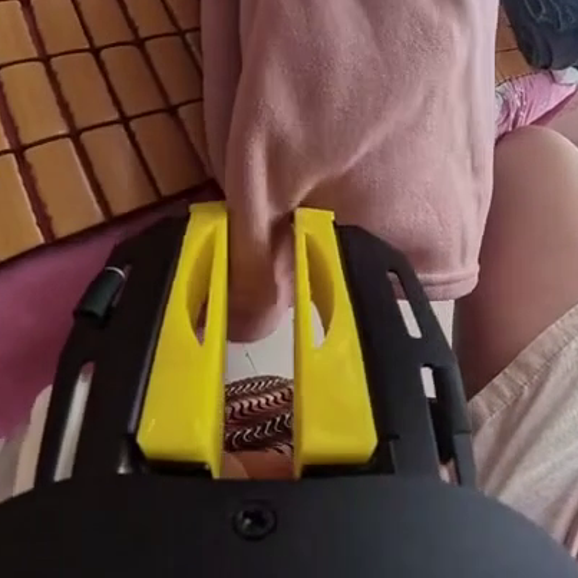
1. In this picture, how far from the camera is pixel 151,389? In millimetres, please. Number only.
72
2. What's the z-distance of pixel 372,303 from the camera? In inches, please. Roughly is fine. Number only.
4
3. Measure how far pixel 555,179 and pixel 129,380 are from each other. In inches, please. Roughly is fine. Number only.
16
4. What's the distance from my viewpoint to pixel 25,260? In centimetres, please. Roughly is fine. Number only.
13
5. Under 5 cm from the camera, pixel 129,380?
no
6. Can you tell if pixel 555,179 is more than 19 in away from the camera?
no
